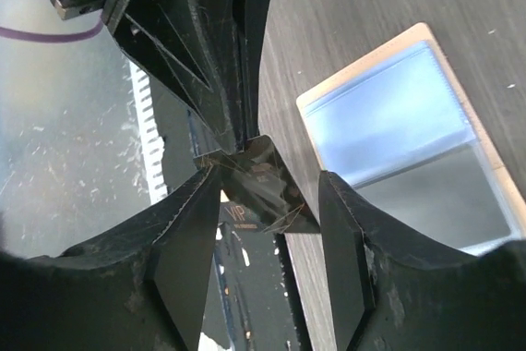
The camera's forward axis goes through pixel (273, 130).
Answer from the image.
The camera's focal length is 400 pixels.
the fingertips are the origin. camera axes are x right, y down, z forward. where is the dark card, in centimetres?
(-0.3, 0.9, 2.9)
